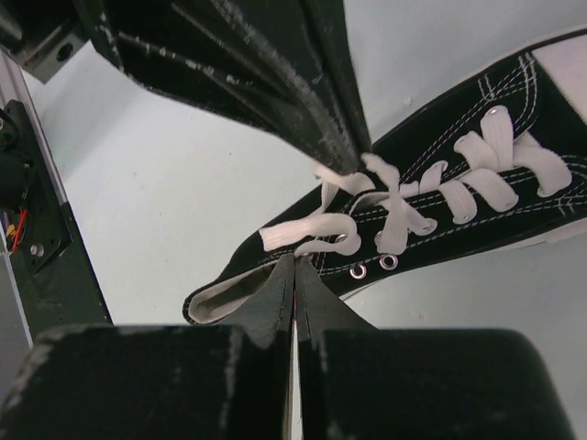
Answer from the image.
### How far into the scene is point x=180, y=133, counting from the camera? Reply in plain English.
Point x=180, y=133 appears at a camera distance of 299 millimeters.

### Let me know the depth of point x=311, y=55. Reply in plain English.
In this image, the depth of point x=311, y=55 is roughly 86 millimeters.

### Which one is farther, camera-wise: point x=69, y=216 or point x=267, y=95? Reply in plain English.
Of point x=69, y=216 and point x=267, y=95, the one farther from the camera is point x=69, y=216.

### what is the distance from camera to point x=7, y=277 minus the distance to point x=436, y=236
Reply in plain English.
The camera's distance to point x=7, y=277 is greater than its distance to point x=436, y=236 by 264 millimeters.

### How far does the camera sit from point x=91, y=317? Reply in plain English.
The distance between the lens and point x=91, y=317 is 338 millimeters.

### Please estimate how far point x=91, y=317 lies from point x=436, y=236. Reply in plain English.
Straight-line distance, point x=91, y=317 to point x=436, y=236: 328 millimeters.

